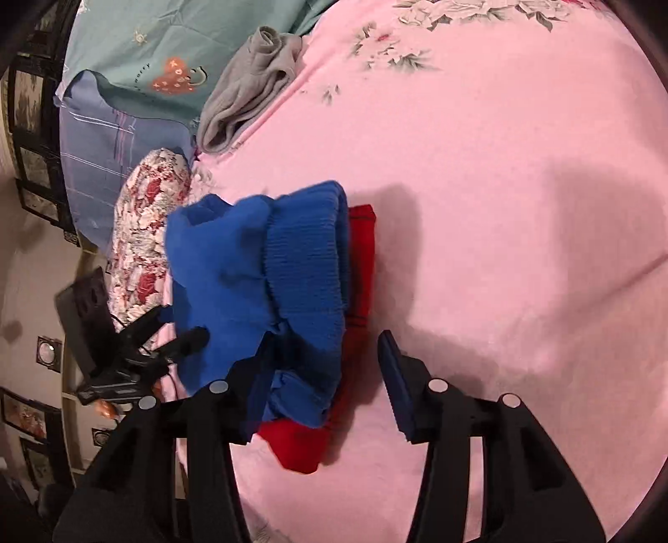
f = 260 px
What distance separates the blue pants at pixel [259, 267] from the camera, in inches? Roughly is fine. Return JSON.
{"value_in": 5}
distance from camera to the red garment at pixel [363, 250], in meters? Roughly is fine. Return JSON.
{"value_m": 0.14}
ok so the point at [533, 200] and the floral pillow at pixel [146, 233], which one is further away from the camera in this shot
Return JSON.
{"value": "floral pillow at pixel [146, 233]"}
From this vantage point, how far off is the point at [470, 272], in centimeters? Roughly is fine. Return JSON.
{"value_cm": 11}
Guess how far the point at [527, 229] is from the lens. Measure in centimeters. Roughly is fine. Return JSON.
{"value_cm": 9}
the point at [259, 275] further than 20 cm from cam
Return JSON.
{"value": false}
